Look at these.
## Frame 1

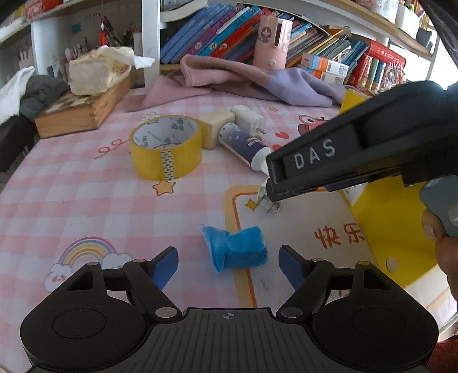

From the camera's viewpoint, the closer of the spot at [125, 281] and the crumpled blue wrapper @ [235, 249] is the spot at [125, 281].
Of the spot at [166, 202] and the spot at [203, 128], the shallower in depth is the spot at [166, 202].
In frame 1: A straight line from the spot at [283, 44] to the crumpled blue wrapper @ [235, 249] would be 0.50 m long.
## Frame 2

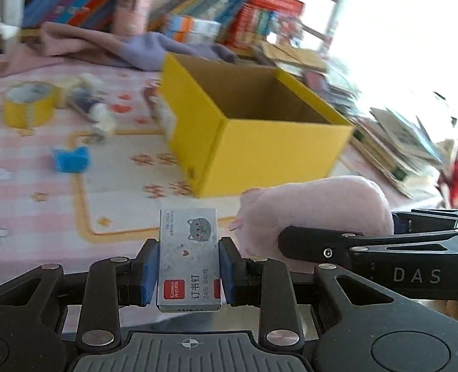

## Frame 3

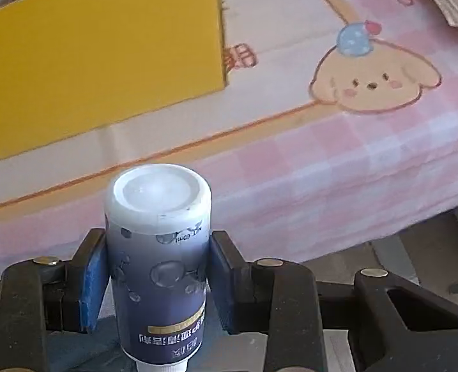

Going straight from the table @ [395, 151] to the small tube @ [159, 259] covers 0.23 m.
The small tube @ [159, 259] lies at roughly 0.12 m from the camera.
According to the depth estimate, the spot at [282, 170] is 0.29 m from the camera.
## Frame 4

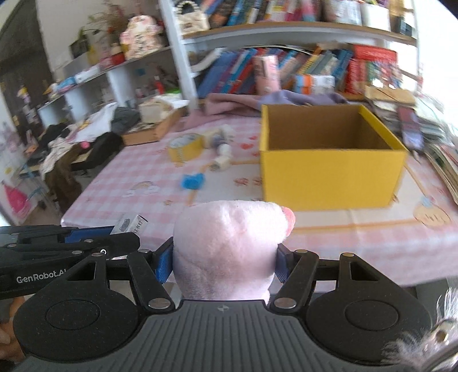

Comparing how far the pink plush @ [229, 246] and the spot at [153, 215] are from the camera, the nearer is the pink plush @ [229, 246].
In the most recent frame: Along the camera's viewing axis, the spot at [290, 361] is 0.03 m out.
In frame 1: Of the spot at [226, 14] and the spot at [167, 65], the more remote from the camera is the spot at [167, 65].
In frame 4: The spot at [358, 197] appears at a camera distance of 0.30 m.
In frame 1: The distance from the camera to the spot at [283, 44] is 0.41 m.
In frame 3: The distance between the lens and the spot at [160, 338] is 0.14 m.
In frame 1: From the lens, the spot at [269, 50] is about 0.43 m away.
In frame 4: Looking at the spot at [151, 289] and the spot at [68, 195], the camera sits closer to the spot at [151, 289].
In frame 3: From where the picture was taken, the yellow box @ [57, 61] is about 0.25 m away.
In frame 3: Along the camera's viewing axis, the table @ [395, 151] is 0.30 m out.
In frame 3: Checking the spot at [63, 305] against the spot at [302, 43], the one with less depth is the spot at [63, 305].
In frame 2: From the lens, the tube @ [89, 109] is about 0.45 m away.
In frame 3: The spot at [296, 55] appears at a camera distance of 0.34 m.
